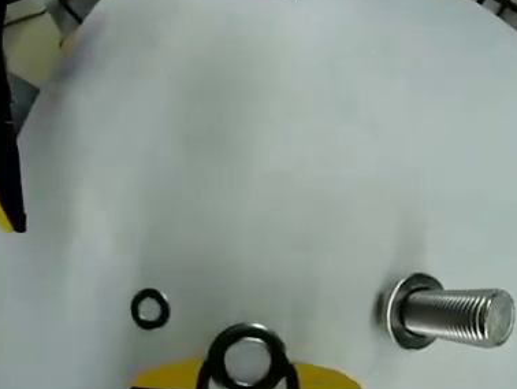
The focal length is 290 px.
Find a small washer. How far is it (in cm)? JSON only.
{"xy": [148, 293], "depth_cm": 12.8}
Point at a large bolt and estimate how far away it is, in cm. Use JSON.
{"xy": [424, 311], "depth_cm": 9.3}
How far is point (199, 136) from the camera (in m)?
0.140
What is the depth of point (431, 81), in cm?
14.5
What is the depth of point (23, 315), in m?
0.128
